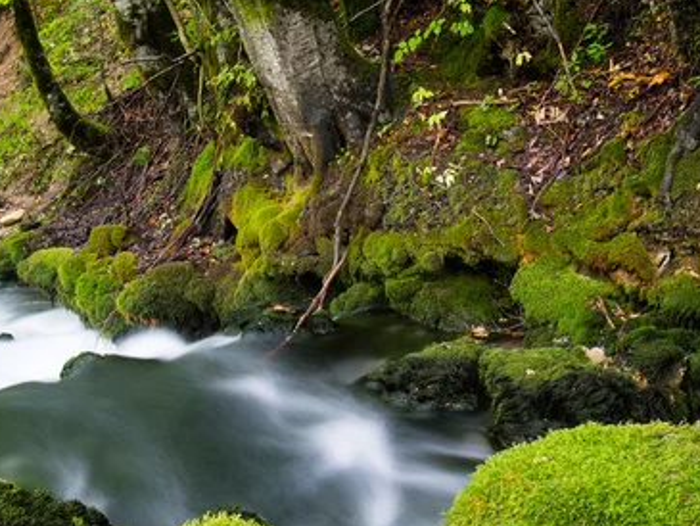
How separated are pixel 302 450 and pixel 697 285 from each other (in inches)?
121

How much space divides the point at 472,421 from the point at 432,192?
8.68 ft

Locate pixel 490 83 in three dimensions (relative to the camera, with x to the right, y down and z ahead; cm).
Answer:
(146, -187, 764)

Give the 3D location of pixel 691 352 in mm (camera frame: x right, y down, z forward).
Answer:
(2214, 579, 4713)

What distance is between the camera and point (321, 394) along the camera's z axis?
616 cm

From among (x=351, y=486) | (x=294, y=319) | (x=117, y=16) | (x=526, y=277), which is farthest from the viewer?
(x=117, y=16)

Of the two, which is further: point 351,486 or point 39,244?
point 39,244

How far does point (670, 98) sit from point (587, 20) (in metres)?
1.55

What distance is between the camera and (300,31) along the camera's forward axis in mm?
7549

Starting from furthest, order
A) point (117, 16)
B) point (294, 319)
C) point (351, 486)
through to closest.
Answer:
point (117, 16)
point (294, 319)
point (351, 486)

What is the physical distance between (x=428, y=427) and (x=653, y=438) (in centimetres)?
265

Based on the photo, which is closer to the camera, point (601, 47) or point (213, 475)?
point (213, 475)

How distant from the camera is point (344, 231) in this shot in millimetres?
7709

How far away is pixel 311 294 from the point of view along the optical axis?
7835mm

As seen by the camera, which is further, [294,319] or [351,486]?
[294,319]

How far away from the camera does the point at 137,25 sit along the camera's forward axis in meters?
11.5

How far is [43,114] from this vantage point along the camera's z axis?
661 inches

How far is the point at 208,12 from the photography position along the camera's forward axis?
29.9 feet

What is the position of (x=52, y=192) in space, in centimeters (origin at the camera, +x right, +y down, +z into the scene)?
(-574, -136, 1472)

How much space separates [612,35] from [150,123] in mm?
8351

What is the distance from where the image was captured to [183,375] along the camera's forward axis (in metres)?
6.93

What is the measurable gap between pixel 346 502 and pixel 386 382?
3.68 ft

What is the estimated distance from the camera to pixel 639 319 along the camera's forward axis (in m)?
5.20
